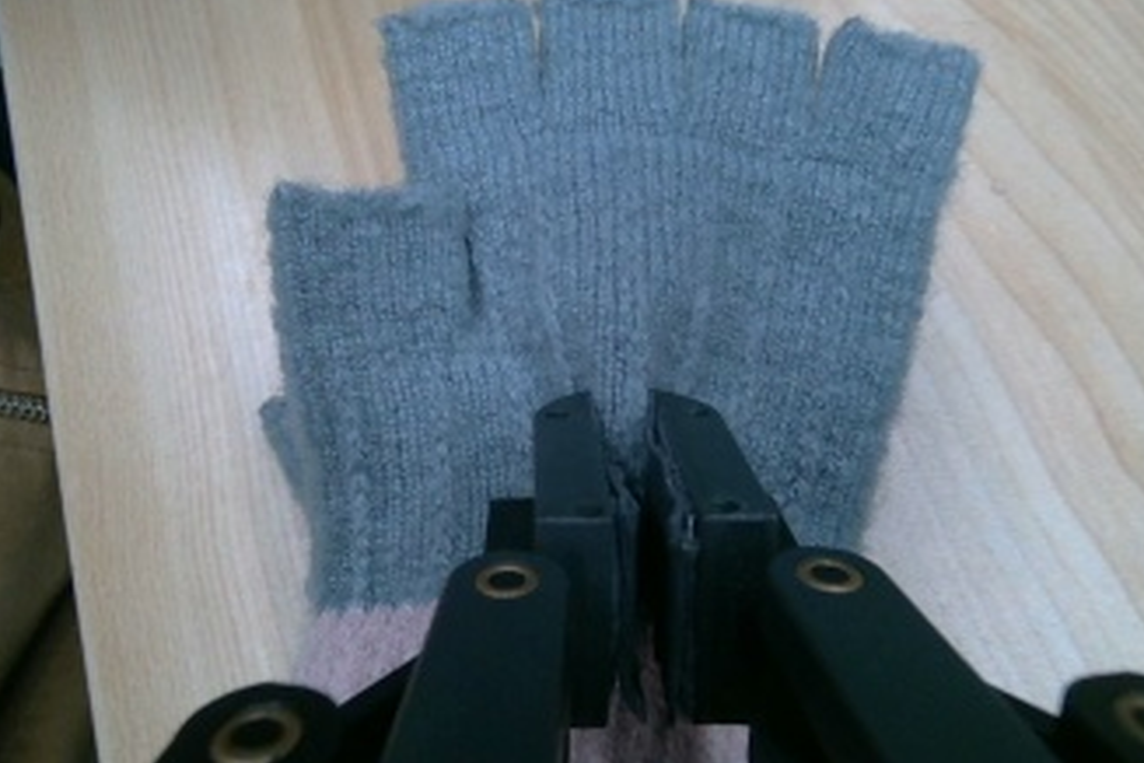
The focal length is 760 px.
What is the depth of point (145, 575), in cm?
16.6
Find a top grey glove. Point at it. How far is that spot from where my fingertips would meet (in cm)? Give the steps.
Where the fingertips would meet: pixel (615, 446), depth ~ 11.2 cm
Top grey glove: pixel (638, 246), depth ~ 9.6 cm
Ahead = object depth - fingertip depth = 9.6 - 11.2 = -1.6 cm
Right of the fingertips ~ 0.2 cm
Down from the fingertips ~ -2.6 cm
Distance = sqrt(ahead**2 + right**2 + down**2) = sqrt((-1.6)**2 + 0.2**2 + (-2.6)**2) = 3.1 cm
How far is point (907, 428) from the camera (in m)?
0.170
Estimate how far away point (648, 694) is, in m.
0.090
